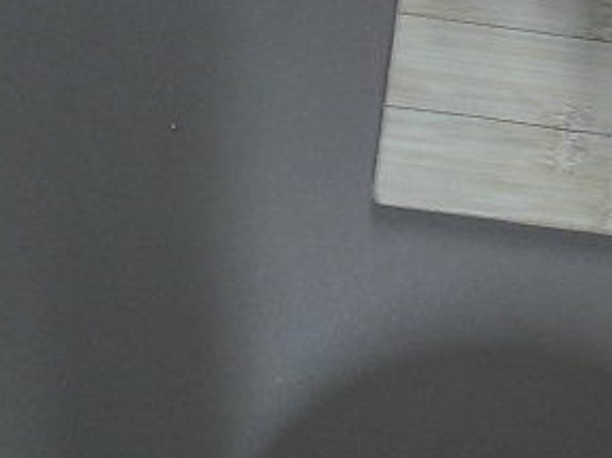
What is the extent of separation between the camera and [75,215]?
35.1 centimetres

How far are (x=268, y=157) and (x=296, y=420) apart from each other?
9.5cm

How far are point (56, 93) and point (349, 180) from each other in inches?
4.10

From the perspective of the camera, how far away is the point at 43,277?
0.356 meters

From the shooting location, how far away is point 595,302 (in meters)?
0.346

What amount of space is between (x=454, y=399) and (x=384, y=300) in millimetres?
44

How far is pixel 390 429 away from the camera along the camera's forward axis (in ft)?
1.178

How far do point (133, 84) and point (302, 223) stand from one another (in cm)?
7.5

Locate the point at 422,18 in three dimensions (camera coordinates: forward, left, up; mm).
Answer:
(318, -38, 69)

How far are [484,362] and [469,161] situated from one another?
0.248 ft

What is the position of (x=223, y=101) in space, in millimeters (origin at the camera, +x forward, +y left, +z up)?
(341, 28, 44)

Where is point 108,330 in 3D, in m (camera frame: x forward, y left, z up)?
(0.358, 0.069, -0.035)

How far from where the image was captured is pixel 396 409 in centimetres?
35.8

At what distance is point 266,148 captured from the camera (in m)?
0.343

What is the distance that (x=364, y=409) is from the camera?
1.176ft

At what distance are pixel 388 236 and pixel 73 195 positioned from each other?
0.110 m

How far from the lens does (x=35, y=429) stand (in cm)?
36.6

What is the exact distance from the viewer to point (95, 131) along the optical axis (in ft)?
1.133

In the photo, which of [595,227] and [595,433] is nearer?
[595,227]

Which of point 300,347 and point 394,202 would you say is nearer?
point 394,202
